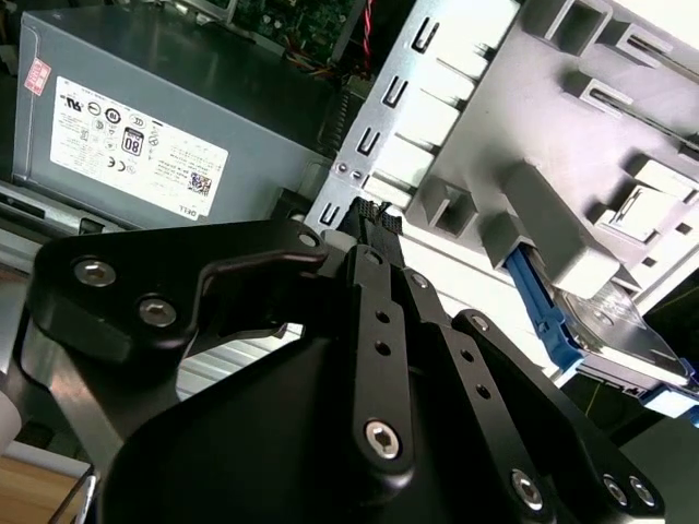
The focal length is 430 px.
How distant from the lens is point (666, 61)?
295mm

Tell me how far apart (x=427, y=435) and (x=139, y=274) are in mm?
59

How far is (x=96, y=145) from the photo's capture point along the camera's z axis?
198 millimetres

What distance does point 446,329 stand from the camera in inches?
4.02

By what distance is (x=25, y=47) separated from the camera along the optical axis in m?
0.177

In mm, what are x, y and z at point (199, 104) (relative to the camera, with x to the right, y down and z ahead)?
(-64, -67, 186)

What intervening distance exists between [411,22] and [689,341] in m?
1.798

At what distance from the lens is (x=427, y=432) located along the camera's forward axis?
0.079m

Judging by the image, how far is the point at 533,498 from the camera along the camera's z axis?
65 mm

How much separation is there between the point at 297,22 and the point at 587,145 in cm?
23.7

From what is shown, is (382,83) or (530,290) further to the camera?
(530,290)

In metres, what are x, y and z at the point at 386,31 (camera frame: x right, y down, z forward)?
(0.015, -0.088, 0.165)

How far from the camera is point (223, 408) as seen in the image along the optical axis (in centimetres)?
6.5

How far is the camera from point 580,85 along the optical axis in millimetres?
299

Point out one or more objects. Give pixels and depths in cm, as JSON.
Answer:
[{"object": "grey tray", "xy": [546, 143], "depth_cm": 33.7}]

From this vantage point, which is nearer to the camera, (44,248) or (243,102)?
(44,248)
